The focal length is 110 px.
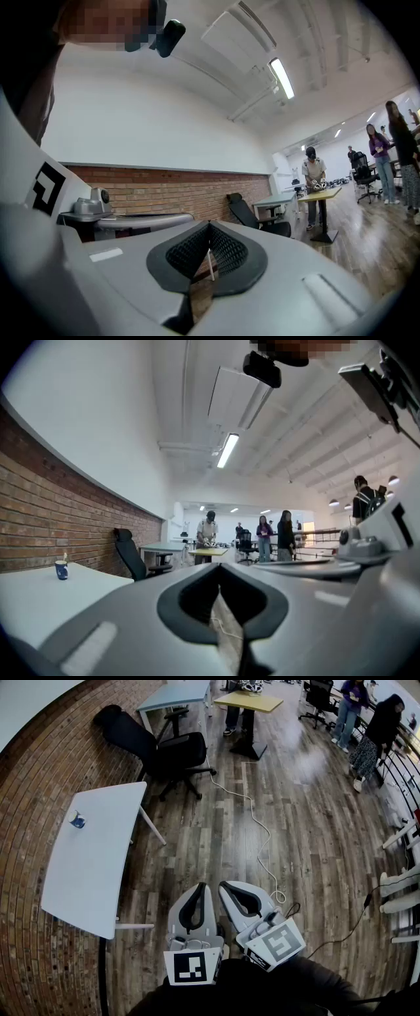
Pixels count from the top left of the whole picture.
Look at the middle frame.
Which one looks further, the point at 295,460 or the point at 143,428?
the point at 295,460

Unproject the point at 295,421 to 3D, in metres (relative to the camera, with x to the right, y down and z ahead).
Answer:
(1.853, -1.934, 1.593)

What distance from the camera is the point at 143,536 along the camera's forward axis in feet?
6.175

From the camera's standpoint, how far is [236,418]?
1393 millimetres

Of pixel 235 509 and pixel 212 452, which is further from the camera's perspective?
pixel 235 509

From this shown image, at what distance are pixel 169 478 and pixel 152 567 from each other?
2957 mm

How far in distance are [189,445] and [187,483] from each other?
5.784 feet

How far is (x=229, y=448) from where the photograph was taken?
2122 millimetres

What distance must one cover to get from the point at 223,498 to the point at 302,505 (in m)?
3.844

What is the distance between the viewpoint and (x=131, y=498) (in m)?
1.245

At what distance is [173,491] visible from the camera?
140.78 inches

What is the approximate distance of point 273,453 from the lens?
2.709m

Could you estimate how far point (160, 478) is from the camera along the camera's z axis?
2379 millimetres

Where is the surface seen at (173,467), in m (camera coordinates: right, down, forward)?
(-1.235, -1.338, 3.413)

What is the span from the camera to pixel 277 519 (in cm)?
458.4

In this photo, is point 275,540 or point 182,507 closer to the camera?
point 275,540

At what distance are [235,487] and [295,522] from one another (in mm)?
3624
